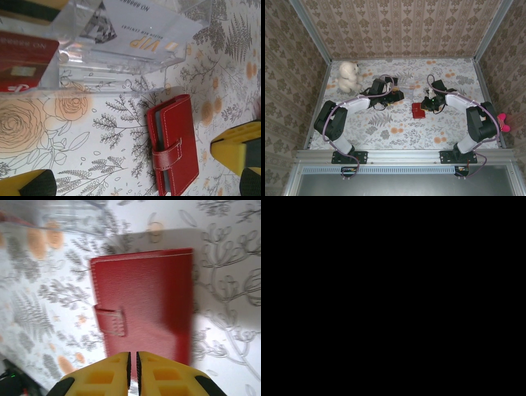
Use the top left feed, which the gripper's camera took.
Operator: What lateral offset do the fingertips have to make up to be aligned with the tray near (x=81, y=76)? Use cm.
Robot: left: 5.2
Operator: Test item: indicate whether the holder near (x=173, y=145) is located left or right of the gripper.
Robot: right
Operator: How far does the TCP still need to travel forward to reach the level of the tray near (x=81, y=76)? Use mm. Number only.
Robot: 82
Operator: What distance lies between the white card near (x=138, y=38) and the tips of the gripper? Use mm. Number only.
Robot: 89
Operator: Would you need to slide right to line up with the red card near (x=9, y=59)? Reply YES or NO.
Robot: NO
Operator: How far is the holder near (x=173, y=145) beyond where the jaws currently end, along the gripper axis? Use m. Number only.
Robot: 0.099
